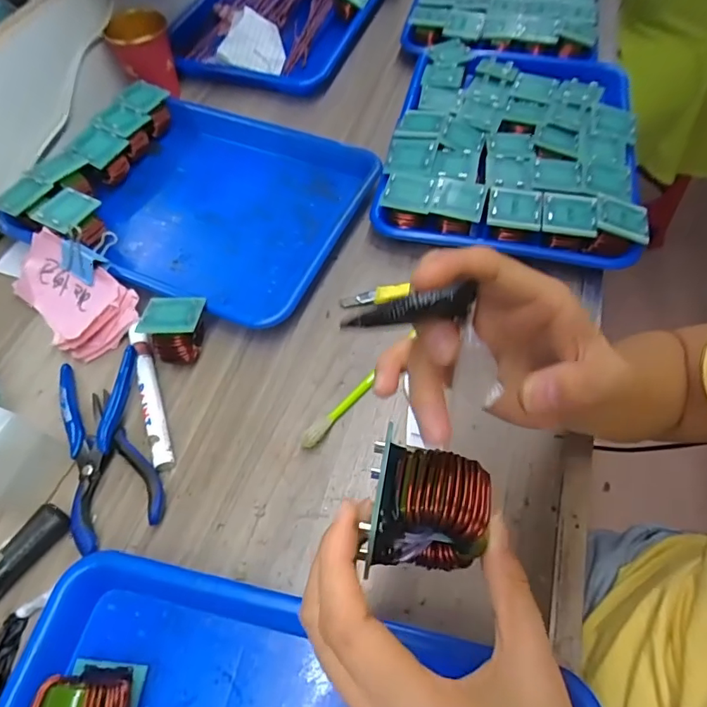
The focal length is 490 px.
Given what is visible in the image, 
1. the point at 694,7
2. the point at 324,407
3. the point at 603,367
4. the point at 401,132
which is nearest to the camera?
the point at 603,367

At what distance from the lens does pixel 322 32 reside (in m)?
0.716

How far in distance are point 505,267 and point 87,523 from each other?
0.327 metres

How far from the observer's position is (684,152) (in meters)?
1.018

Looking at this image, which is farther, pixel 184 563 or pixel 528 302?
pixel 184 563

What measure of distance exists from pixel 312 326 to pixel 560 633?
292 millimetres

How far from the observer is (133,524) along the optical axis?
0.353m

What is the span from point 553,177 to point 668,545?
34.7 centimetres

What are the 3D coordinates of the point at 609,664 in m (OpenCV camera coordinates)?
(0.175, 0.213, 0.336)

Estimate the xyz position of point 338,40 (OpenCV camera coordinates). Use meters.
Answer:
(-0.022, -0.464, 0.728)

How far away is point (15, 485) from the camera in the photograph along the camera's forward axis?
324 millimetres

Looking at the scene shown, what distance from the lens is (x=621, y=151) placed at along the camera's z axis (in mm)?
482

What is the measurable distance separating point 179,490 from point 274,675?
0.463ft

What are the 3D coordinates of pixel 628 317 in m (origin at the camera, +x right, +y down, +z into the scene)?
(1.034, -0.137, 1.850)

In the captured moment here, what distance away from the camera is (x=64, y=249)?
439 millimetres

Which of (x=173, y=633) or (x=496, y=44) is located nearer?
(x=173, y=633)

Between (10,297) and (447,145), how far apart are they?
45.3 centimetres

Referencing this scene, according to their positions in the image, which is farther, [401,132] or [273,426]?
[401,132]

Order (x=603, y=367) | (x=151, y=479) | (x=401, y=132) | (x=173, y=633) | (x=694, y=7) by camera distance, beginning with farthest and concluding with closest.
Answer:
1. (x=694, y=7)
2. (x=401, y=132)
3. (x=151, y=479)
4. (x=173, y=633)
5. (x=603, y=367)

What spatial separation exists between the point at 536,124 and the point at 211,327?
1.274 feet

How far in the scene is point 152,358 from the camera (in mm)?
414

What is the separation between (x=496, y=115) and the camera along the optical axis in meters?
0.523

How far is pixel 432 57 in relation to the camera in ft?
1.897
